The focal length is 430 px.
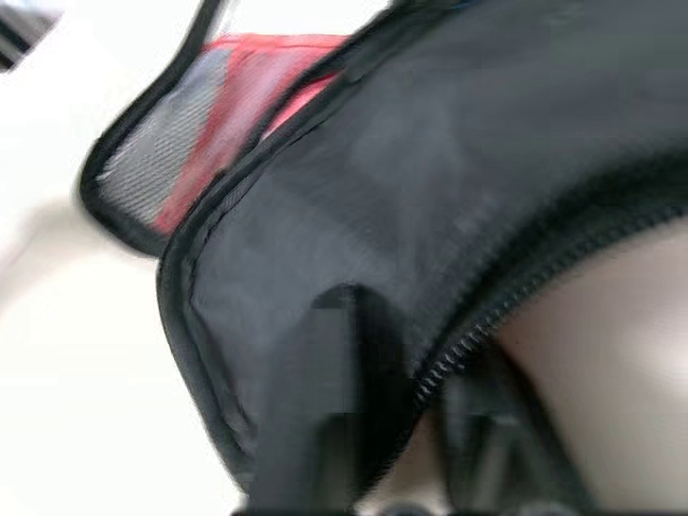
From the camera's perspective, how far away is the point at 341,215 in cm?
11.3

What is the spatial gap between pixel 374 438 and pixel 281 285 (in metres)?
0.052

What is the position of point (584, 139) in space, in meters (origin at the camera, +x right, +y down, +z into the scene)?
(0.055, -0.027, 0.094)

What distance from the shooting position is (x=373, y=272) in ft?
0.312

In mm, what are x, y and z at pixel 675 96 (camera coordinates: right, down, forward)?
(78, -37, 96)

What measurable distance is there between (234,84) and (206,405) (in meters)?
0.146

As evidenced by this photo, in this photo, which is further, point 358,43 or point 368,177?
point 358,43

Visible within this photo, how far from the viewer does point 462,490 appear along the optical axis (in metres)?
0.066

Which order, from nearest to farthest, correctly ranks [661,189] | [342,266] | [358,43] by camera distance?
[661,189] < [342,266] < [358,43]

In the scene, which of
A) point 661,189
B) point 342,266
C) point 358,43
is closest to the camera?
point 661,189

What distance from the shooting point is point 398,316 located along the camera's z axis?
80 millimetres

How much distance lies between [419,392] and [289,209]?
7.4 centimetres

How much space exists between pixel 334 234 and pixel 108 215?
13.3 cm

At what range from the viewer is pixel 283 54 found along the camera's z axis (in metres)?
0.185

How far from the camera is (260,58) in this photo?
0.191m

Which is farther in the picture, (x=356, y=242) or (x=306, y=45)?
(x=306, y=45)

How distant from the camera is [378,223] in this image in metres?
0.104

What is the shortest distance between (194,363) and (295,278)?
0.036 meters

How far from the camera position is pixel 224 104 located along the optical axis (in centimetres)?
19.1

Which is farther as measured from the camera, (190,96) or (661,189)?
(190,96)

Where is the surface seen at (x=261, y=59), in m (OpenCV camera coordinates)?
(-0.034, -0.090, 0.190)

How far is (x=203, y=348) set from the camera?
0.115 meters

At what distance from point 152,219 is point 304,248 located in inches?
3.80
